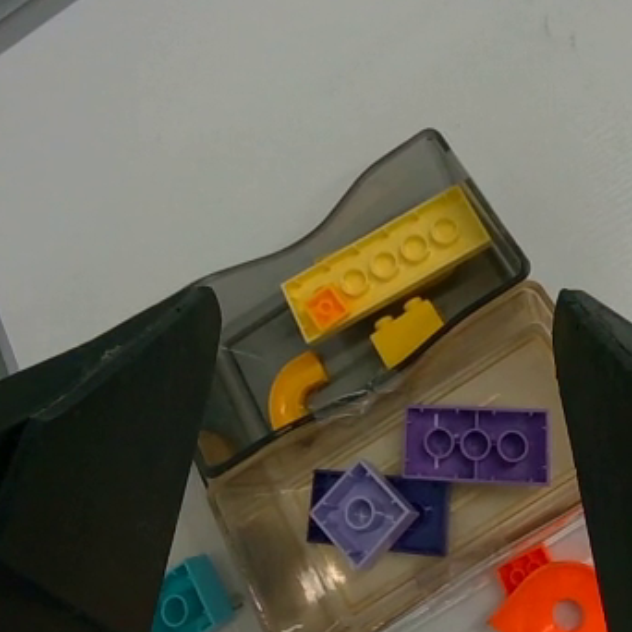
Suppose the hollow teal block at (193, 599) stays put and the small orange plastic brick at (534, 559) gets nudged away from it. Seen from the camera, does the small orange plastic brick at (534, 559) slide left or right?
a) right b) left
a)

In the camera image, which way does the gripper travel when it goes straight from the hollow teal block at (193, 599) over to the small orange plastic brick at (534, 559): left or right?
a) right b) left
a)

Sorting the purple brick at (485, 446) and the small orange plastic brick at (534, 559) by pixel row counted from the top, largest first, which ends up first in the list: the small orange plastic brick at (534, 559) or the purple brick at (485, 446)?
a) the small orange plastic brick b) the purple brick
a)

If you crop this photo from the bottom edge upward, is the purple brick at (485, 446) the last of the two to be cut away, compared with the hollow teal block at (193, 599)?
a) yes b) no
a)

